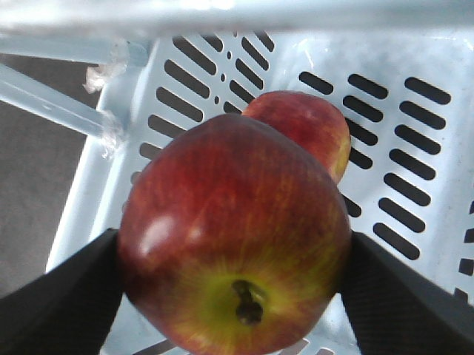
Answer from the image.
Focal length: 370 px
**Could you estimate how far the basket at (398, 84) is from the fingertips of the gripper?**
The gap from the gripper tips to the basket at (398, 84) is around 21.6 centimeters.

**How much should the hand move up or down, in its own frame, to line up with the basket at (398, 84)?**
The up/down move of the end effector in its own frame that lines it up with the basket at (398, 84) is 2.9 centimeters up.

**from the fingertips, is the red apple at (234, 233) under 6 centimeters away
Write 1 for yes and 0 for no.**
1

